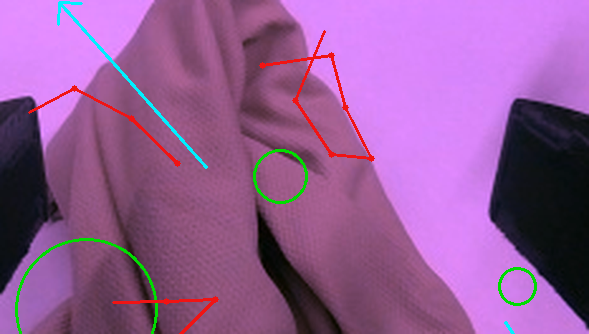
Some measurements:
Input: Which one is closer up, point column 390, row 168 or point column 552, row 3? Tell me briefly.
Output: Point column 390, row 168.
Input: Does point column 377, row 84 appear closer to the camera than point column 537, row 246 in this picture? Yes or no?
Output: no
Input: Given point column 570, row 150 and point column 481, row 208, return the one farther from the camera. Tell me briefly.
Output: point column 481, row 208
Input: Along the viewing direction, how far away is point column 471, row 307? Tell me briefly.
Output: Roughly 8.5 inches.
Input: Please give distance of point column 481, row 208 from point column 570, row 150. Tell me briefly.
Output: roughly 6.4 inches
